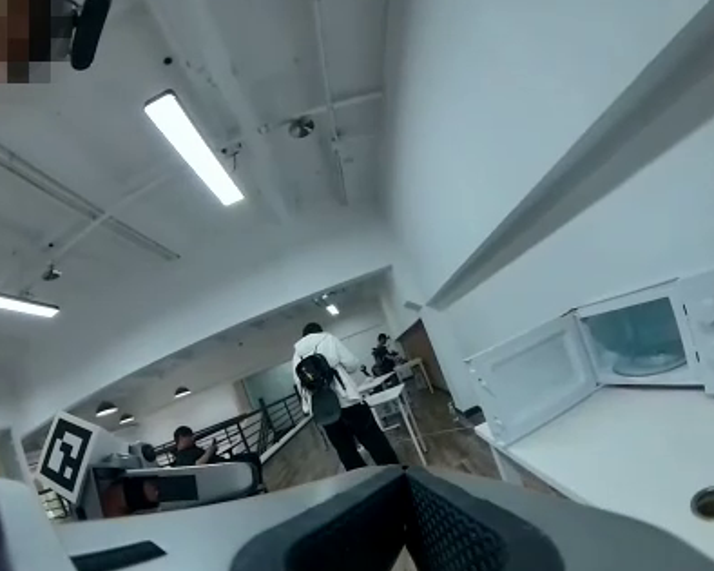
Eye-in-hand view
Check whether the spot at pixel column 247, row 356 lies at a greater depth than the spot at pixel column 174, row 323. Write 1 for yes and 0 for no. 1
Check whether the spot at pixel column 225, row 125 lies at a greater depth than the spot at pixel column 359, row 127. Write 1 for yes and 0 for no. 0
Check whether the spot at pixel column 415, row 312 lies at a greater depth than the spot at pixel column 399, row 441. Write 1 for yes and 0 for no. 1
